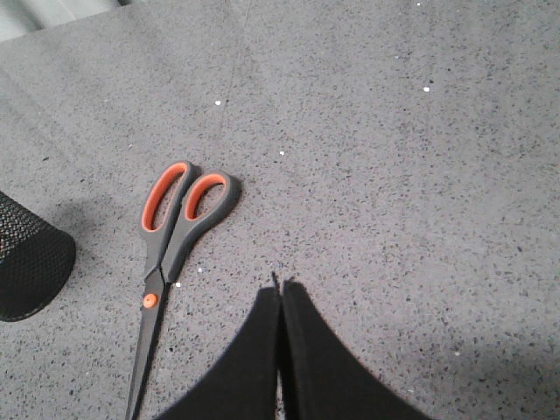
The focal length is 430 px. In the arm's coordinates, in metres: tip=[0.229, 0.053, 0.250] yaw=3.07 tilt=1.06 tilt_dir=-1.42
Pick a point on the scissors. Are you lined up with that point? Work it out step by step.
Scissors: pixel (170, 241)
Spot straight below the gripper: (384, 416)
Gap right in the picture ≈ -0.132 m
Gap up in the picture ≈ 0.125 m
Picture right, in the arm's axes = (cos(yaw), sin(yaw)) = (cos(3.07), sin(3.07)) = (-0.997, 0.072)
Picture up, in the arm's axes = (-sin(yaw), cos(yaw)) = (-0.072, -0.997)
Move = gap right × picture right + gap up × picture up = -0.132 × (-0.997, 0.072) + 0.125 × (-0.072, -0.997) = (0.123, -0.134) m
Target = tip + move = (0.229, 0.053) + (0.123, -0.134) = (0.352, -0.081) m
Distance to move = √(0.123² + (-0.134)²) = 0.182 m
Lined up (within 0.02 m)? 0.182 ≥ 0.02, so no
